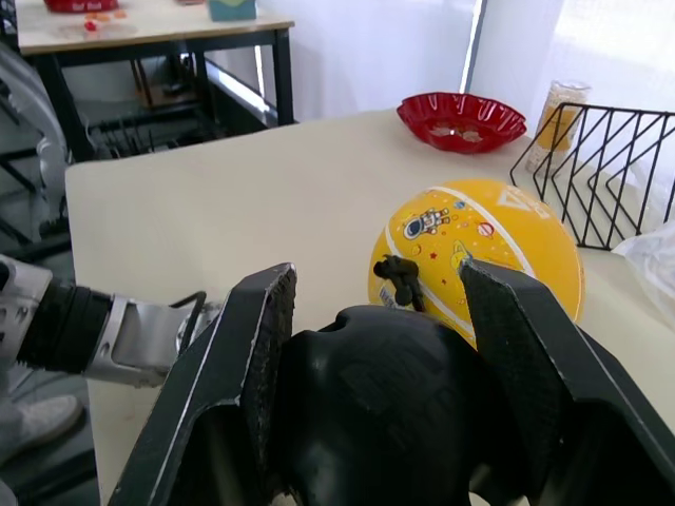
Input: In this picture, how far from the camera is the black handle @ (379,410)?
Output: Around 6.4 centimeters.
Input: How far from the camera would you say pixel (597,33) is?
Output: Around 75.0 centimeters.
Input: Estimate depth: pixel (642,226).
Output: Around 56.7 centimeters.
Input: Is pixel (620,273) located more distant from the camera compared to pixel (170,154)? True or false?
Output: False.
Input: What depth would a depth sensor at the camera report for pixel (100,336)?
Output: Around 28.3 centimeters.
